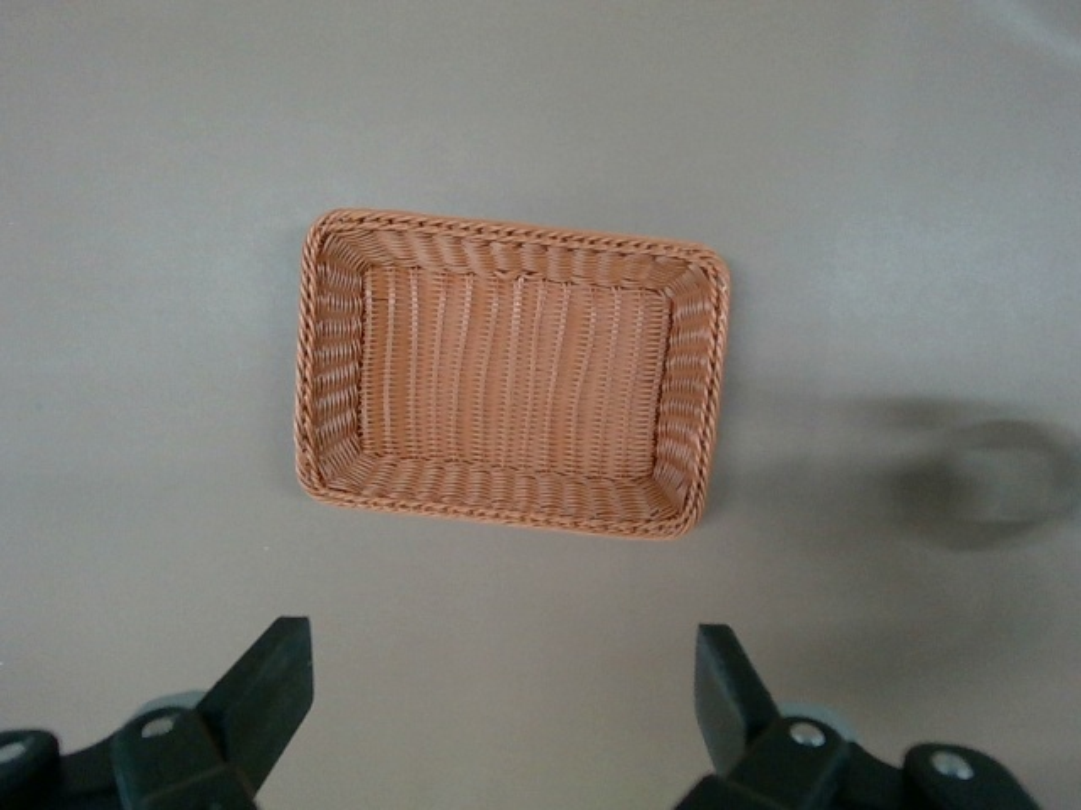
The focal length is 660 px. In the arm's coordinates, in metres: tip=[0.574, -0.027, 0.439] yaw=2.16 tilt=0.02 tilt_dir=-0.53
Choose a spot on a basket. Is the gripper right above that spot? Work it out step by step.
Basket: at (500, 372)
Where the gripper would land: (543, 434)
Offset right in the picture ~ -0.037 m
Offset up in the picture ~ 0.057 m
Picture right, in the arm's axes = (cos(yaw), sin(yaw)) = (cos(2.16), sin(2.16)) = (-0.556, 0.831)
Picture up, in the arm's axes = (-sin(yaw), cos(yaw)) = (-0.831, -0.556)
Move = offset right * picture right + offset up * picture up = -0.037 * (-0.556, 0.831) + 0.057 * (-0.831, -0.556) = (-0.027, -0.062) m
New position = tip + move = (0.574, -0.027) + (-0.027, -0.062) = (0.547, -0.089) m
Distance to move = sqrt((-0.027)**2 + (-0.062)**2) = 0.068 m
Lined up (within 0.02 m)? 0.068 >= 0.02, so no
